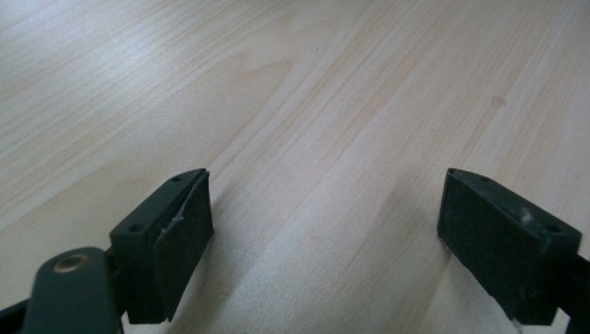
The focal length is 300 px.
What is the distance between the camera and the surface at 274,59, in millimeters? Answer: 145 mm
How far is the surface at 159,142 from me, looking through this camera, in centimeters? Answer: 12.2 cm
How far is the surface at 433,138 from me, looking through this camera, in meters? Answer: 0.122 m
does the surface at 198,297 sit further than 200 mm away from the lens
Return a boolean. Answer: false
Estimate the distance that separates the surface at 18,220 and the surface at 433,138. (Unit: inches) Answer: 6.2 in
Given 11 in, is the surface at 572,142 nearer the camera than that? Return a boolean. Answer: true
